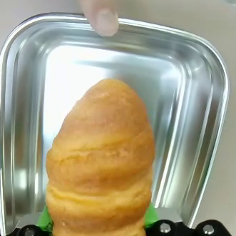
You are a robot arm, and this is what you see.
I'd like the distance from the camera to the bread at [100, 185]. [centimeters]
roughly 9.2 centimeters

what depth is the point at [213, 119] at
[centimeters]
roughly 14.3 centimeters

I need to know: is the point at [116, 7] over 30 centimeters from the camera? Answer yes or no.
no

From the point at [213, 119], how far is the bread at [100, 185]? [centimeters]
roughly 8.3 centimeters

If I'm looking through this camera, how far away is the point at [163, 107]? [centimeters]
roughly 18.6 centimeters

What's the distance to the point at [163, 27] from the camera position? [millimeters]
roughly 126 millimeters

